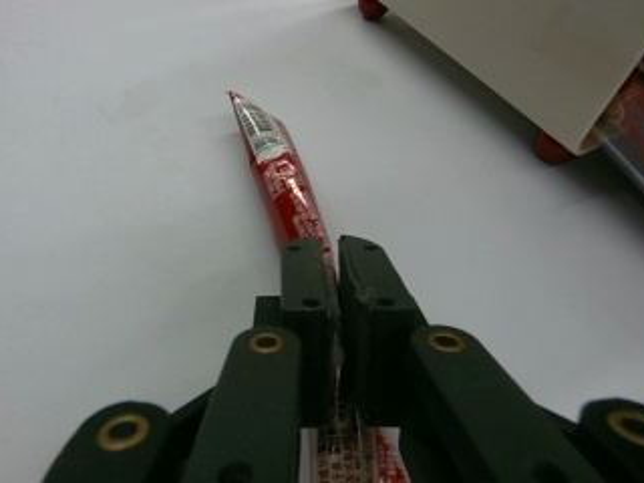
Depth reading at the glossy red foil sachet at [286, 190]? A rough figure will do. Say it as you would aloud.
thirteen centimetres
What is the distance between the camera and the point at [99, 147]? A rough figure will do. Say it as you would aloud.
sixteen centimetres
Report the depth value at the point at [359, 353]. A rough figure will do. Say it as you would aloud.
eight centimetres
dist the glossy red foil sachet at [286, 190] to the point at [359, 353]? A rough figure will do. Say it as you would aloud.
six centimetres
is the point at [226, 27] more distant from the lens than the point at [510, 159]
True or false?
true
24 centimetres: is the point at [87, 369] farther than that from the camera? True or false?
false
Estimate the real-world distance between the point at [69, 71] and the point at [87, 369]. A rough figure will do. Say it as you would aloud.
fifteen centimetres
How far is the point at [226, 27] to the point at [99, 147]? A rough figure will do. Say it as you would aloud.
ten centimetres
